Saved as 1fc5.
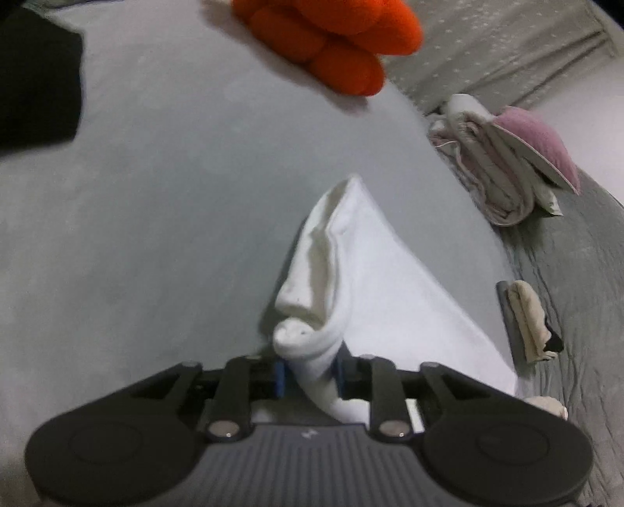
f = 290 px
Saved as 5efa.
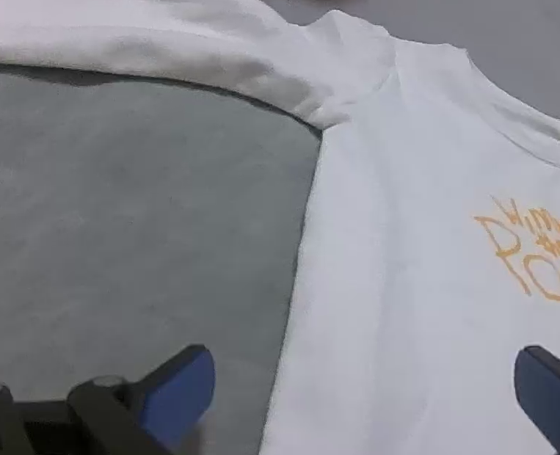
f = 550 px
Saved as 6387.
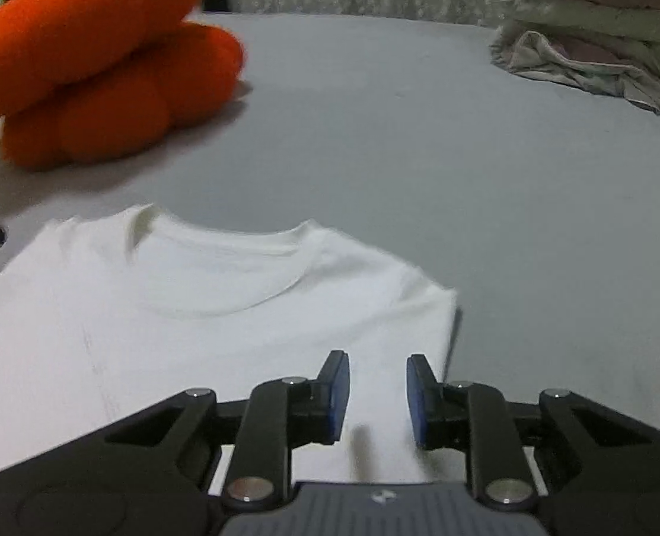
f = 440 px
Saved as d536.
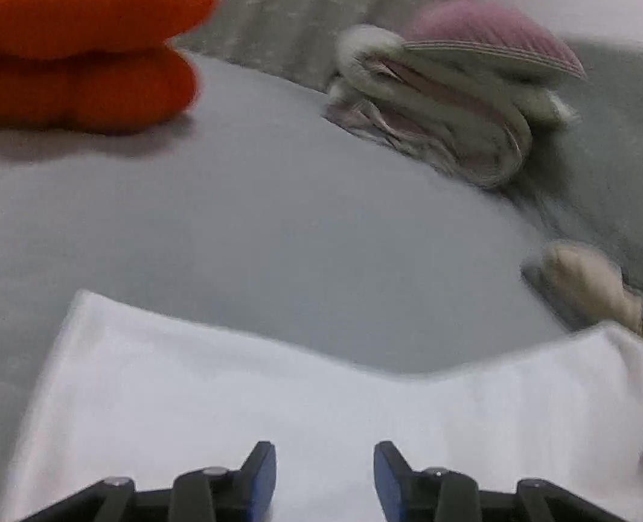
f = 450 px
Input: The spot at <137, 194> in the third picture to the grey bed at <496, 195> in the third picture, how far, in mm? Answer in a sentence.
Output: As the crow flies, the spot at <137, 194> in the third picture to the grey bed at <496, 195> in the third picture is 303 mm.
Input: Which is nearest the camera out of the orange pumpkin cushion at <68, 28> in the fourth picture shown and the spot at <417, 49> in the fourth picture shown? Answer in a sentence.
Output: Between the orange pumpkin cushion at <68, 28> in the fourth picture shown and the spot at <417, 49> in the fourth picture shown, the lens is nearest to the orange pumpkin cushion at <68, 28> in the fourth picture shown.
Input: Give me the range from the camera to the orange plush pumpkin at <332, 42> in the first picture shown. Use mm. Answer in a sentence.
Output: Looking through the camera, the orange plush pumpkin at <332, 42> in the first picture shown is about 368 mm away.
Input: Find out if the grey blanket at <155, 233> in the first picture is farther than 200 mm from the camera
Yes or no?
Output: No
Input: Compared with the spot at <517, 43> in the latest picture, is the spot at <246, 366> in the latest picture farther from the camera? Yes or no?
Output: No
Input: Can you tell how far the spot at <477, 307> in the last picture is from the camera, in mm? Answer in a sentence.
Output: The camera depth at the spot at <477, 307> in the last picture is 434 mm.
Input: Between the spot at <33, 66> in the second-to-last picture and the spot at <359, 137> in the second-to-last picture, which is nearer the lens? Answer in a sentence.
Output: Of the spot at <359, 137> in the second-to-last picture and the spot at <33, 66> in the second-to-last picture, the shallower in depth is the spot at <33, 66> in the second-to-last picture.
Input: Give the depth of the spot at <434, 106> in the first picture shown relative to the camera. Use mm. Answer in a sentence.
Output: The spot at <434, 106> in the first picture shown lies at roughly 1866 mm from the camera.
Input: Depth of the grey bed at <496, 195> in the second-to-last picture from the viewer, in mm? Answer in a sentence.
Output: The grey bed at <496, 195> in the second-to-last picture lies at roughly 329 mm from the camera.
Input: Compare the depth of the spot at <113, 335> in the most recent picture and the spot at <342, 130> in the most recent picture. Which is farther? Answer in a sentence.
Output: Between the spot at <113, 335> in the most recent picture and the spot at <342, 130> in the most recent picture, the one lying at greater depth is the spot at <342, 130> in the most recent picture.
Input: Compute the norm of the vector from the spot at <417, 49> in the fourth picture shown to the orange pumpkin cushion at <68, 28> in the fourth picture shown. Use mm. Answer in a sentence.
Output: From the spot at <417, 49> in the fourth picture shown to the orange pumpkin cushion at <68, 28> in the fourth picture shown it is 717 mm.
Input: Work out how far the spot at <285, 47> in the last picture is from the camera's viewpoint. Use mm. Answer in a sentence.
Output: From the lens, the spot at <285, 47> in the last picture is about 2273 mm away.
